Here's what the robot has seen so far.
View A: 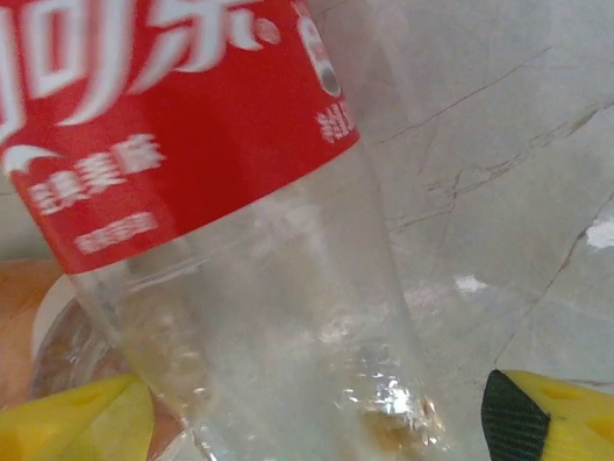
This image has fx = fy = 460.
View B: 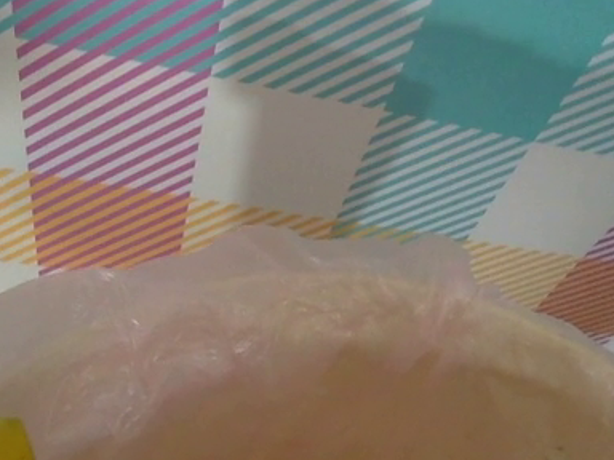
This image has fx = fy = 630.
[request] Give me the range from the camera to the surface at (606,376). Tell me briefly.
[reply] 7 inches, roughly.
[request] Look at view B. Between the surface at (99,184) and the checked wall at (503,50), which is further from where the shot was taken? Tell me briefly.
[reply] The surface at (99,184) is further.
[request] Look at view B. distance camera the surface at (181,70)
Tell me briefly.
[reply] Maybe 12 inches.
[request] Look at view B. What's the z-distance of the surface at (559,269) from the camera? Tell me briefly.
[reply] Maybe 17 inches.
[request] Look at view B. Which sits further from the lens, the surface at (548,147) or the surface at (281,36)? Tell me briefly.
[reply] It would be the surface at (548,147).
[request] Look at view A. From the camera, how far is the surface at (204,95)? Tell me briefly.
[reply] That's 3 inches.
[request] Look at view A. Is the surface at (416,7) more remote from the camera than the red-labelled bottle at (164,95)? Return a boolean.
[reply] true
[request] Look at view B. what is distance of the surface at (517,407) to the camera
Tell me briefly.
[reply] Roughly 8 inches.
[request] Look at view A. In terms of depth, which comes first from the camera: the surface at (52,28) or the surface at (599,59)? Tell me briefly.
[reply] Pretty sure it's the surface at (52,28).
